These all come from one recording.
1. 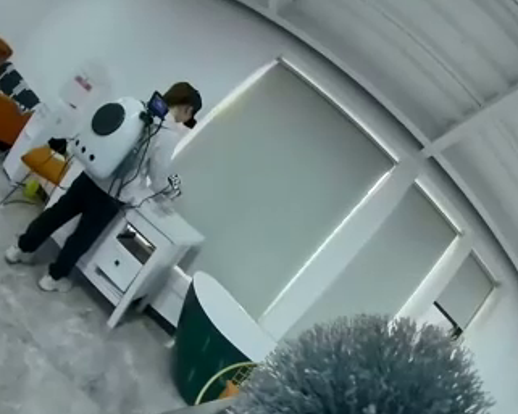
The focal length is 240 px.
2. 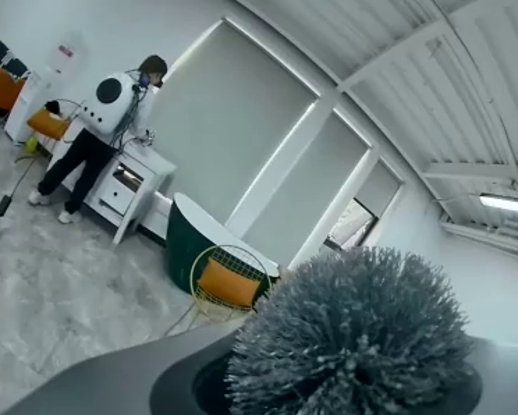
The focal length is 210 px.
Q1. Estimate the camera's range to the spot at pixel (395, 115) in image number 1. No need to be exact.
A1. Along the camera's viewing axis, the spot at pixel (395, 115) in image number 1 is 1.9 m out.

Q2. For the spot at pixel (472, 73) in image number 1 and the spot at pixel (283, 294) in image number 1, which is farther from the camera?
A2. In terms of distance to the camera, between the spot at pixel (472, 73) in image number 1 and the spot at pixel (283, 294) in image number 1 the larger belongs to the spot at pixel (283, 294) in image number 1.

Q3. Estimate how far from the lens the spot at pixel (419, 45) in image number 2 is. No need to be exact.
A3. Looking through the camera, the spot at pixel (419, 45) in image number 2 is about 1.0 m away.

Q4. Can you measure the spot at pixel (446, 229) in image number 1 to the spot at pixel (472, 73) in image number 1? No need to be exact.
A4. A string stretched from the spot at pixel (446, 229) in image number 1 to the spot at pixel (472, 73) in image number 1 would measure 1.4 m.

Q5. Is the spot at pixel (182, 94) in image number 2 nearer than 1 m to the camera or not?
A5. Nope

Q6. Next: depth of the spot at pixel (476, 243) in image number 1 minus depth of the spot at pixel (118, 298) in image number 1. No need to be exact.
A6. Depth-wise, the spot at pixel (476, 243) in image number 1 exceeds the spot at pixel (118, 298) in image number 1 by 0.4 m.

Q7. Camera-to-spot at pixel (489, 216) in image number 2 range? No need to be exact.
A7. The camera sees the spot at pixel (489, 216) in image number 2 at a depth of 2.0 m.

